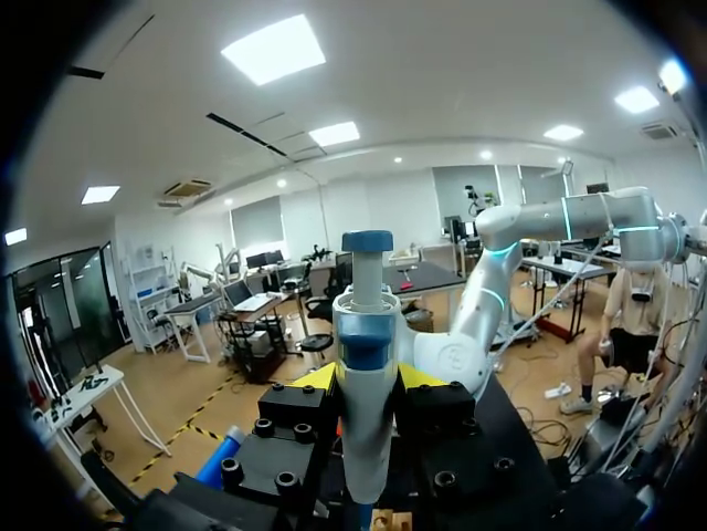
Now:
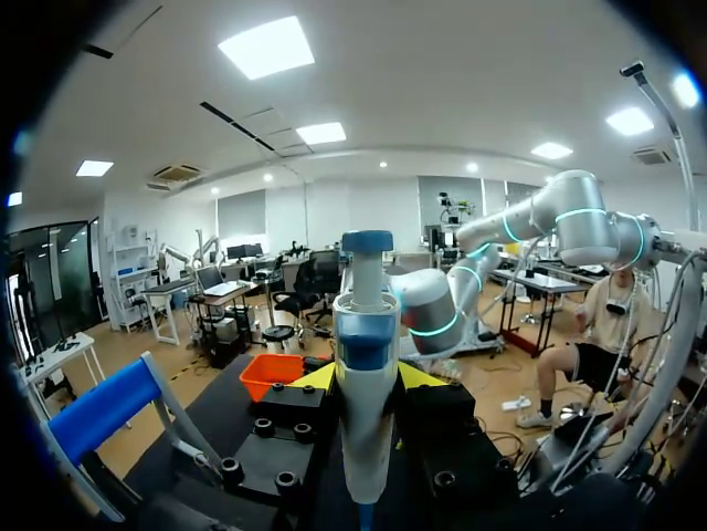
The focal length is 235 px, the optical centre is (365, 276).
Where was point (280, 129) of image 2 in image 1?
[291, 134]
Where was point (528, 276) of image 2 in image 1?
[557, 262]
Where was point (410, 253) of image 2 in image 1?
[432, 247]
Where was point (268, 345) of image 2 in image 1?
[305, 355]
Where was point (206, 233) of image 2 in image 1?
[225, 246]
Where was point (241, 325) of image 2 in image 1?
[274, 337]
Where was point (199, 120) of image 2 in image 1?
[206, 132]
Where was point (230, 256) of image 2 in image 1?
[250, 265]
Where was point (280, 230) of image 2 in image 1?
[298, 235]
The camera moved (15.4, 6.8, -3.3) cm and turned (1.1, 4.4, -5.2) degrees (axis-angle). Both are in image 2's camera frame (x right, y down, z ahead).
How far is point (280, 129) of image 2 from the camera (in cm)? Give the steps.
In image 1: (291, 134)
Lens distortion: too large to triangulate
Depth by eye: about 242.7 cm
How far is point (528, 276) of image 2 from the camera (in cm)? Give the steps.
In image 1: (557, 262)
Lens distortion: too large to triangulate
Depth by eye: about 204.1 cm
